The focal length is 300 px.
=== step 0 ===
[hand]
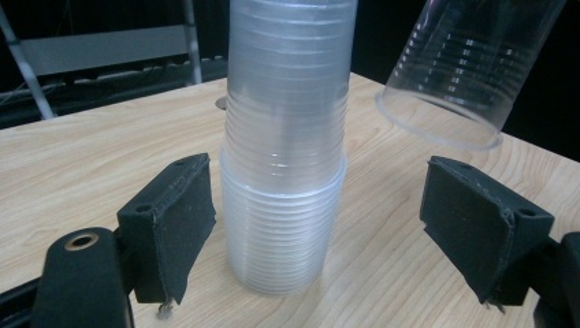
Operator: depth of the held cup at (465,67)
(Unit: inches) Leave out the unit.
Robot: 5.2
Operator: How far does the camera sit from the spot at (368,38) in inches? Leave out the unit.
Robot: 44.7
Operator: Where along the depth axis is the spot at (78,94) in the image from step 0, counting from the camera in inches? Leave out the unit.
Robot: 65.8
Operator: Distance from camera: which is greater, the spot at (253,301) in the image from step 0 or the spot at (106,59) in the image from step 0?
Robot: spot at (106,59) in the image from step 0
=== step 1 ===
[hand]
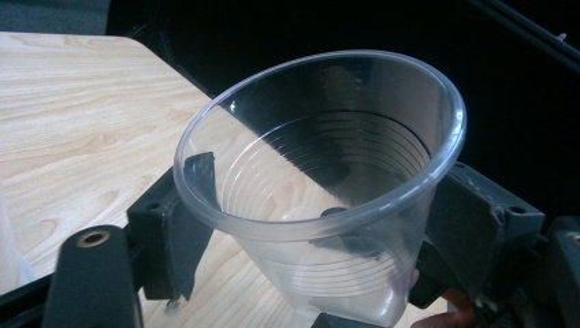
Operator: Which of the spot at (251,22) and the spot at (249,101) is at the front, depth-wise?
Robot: spot at (249,101)
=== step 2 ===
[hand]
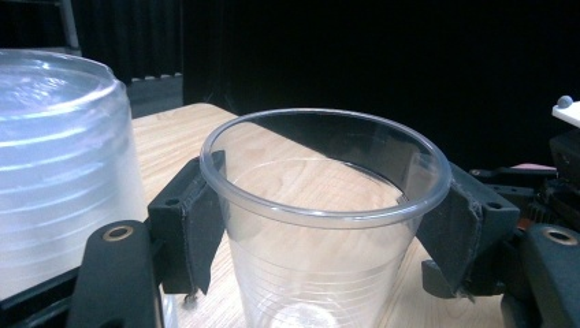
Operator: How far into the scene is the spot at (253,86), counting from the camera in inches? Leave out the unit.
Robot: 49.3
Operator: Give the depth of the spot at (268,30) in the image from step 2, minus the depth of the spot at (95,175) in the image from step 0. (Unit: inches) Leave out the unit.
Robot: 33.0
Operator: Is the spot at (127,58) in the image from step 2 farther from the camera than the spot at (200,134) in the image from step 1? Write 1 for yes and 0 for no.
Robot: 1
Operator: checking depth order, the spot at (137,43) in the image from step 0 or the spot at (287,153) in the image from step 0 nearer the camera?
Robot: spot at (287,153) in the image from step 0
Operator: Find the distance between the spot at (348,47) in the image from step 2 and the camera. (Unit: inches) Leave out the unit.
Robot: 36.5
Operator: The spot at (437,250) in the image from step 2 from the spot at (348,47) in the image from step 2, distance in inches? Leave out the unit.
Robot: 36.9
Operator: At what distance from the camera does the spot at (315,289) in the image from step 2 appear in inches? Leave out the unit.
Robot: 3.0
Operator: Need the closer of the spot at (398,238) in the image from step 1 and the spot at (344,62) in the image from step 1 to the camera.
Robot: spot at (398,238) in the image from step 1
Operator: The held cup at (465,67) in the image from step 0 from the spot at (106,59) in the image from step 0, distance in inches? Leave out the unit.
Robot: 65.5
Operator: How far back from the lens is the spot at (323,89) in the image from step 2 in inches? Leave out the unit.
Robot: 40.0
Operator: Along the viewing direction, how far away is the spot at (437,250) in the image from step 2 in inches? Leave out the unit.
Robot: 3.4
